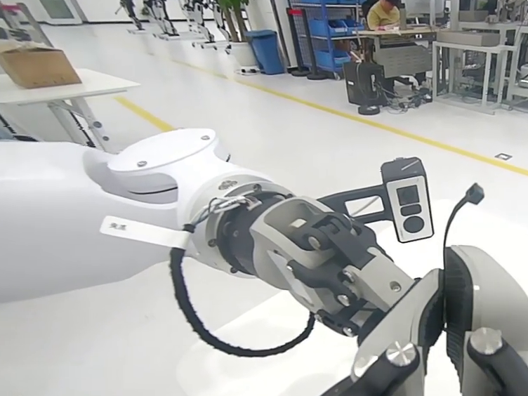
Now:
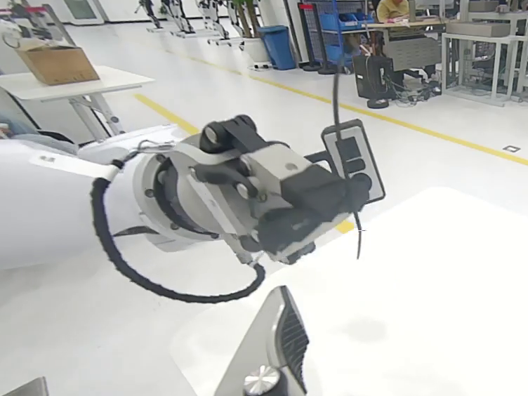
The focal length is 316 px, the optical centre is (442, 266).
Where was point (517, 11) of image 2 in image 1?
[506, 21]
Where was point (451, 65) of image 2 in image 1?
[441, 73]
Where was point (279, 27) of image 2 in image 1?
[267, 32]
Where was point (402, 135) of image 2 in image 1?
[395, 142]
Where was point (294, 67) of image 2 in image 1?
[282, 71]
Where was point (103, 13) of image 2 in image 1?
[81, 13]
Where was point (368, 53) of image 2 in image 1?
[358, 60]
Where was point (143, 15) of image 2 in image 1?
[124, 16]
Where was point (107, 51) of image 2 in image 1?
[86, 52]
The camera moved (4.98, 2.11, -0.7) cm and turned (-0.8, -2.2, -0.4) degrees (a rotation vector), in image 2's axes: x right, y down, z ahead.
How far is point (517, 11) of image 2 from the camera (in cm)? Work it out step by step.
Match in image 1: (506, 21)
Lens distortion: small
With the camera's turn undone = (506, 21) rotated by (0.8, 2.2, 0.4) degrees = (521, 12)
Disparity in x = 521 − 517 = 4 px, too small to triangulate
Depth by eye ≈ 355.6 cm
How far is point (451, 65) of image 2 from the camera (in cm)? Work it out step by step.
Match in image 1: (441, 73)
Lens distortion: small
With the camera's turn undone = (441, 73) rotated by (0.8, 2.2, 0.4) degrees = (455, 67)
Disparity in x = 455 − 451 = 4 px, too small to triangulate
Depth by eye ≈ 401.9 cm
